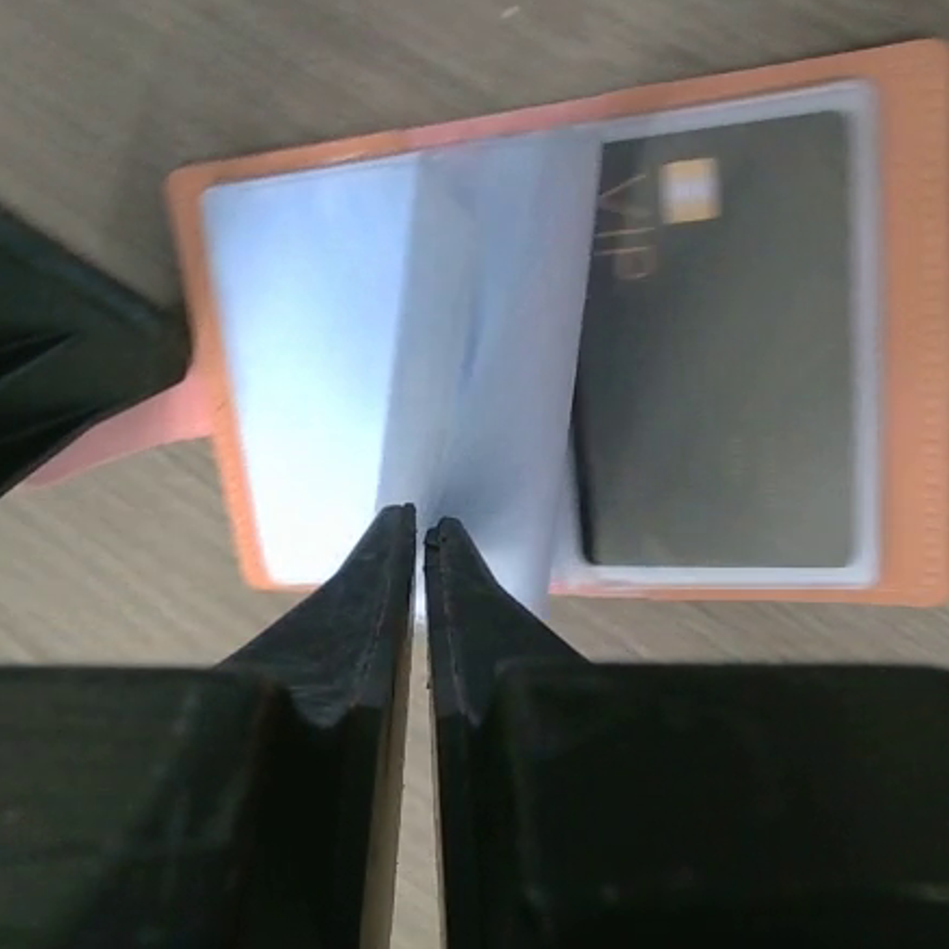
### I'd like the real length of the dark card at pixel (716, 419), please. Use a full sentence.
The overall length of the dark card at pixel (716, 419) works out to 8.9cm.

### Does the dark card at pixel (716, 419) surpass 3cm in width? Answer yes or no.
yes

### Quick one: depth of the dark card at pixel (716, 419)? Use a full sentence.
Measured from the camera, the dark card at pixel (716, 419) is 17.2cm away.

